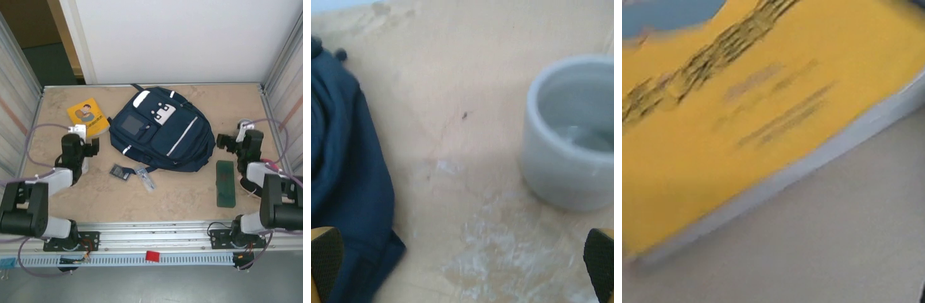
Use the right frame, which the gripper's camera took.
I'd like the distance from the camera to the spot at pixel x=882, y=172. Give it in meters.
About 0.213 meters from the camera.
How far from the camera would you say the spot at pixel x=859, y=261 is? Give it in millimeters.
It's roughly 194 millimeters from the lens.
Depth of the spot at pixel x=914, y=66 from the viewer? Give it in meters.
0.204 meters, roughly.
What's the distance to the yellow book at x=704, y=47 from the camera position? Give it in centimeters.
The camera is 22.1 centimeters from the yellow book at x=704, y=47.
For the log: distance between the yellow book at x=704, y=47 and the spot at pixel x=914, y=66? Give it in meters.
Roughly 0.083 meters.
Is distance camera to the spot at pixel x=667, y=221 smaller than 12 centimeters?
No.
